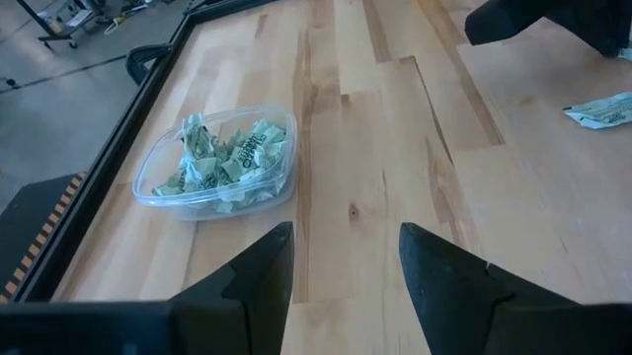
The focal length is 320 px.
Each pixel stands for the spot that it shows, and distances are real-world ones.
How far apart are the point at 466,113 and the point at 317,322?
21.7 cm

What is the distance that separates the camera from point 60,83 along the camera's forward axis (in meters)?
3.013

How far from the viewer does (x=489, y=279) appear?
0.066 m

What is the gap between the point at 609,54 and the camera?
0.276m

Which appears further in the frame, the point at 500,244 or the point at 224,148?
the point at 224,148

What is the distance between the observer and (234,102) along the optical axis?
40.1 centimetres

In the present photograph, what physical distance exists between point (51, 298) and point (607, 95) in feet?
1.656

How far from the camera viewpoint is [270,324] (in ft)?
0.243

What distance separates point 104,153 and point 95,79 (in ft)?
10.440

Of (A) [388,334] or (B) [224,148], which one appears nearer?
(A) [388,334]

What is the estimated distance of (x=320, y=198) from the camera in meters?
0.271

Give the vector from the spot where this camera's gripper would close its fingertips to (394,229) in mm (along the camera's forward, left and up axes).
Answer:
(126, -46, -17)

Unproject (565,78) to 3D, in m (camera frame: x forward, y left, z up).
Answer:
(0.280, -0.218, 0.091)

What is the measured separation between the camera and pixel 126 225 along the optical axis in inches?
12.40

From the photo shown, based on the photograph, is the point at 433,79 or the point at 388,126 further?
the point at 433,79

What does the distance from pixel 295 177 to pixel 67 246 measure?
0.232 metres

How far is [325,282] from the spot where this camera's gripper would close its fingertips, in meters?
0.127

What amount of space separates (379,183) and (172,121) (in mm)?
293

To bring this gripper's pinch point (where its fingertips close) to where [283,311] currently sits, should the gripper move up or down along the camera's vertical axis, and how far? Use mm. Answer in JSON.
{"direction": "down", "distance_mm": 17}

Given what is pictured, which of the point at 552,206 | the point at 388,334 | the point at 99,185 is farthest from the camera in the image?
the point at 99,185

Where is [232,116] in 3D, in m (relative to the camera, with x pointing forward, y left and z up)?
(0.381, 0.103, 0.076)

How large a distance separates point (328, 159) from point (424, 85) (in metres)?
0.128

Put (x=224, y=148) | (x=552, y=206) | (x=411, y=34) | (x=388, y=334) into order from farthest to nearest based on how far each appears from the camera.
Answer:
1. (x=411, y=34)
2. (x=224, y=148)
3. (x=552, y=206)
4. (x=388, y=334)

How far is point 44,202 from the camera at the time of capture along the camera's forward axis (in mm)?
1862

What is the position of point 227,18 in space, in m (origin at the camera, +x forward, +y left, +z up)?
(0.581, 0.167, 0.298)

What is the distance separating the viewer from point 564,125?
25.0 cm

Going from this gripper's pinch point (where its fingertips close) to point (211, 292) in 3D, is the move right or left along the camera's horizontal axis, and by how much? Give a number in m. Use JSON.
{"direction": "left", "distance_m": 0.030}
